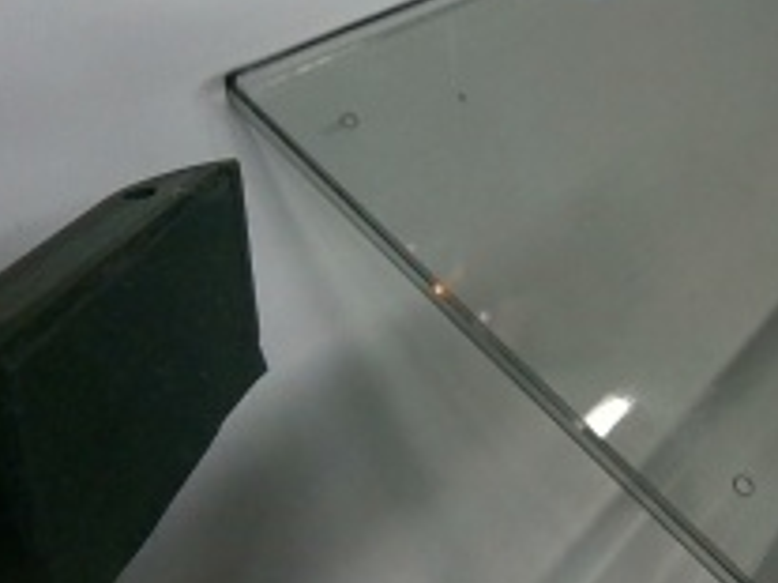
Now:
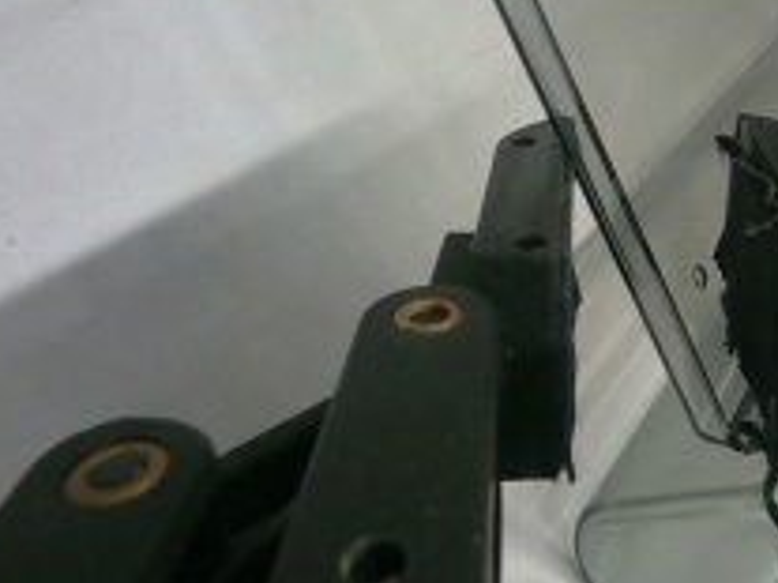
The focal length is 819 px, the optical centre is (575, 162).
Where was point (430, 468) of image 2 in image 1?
on the gripper
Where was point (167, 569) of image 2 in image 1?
on the gripper
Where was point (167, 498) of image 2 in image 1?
on the gripper
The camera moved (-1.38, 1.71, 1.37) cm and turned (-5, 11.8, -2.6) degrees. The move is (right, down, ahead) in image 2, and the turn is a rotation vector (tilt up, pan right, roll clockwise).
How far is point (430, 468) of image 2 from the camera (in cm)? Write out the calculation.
In image 1: it moves with the camera, so can't triangulate
Estimated depth ~ 5.5 cm
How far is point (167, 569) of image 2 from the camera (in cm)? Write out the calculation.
In image 1: it moves with the camera, so can't triangulate
Estimated depth ~ 5.0 cm
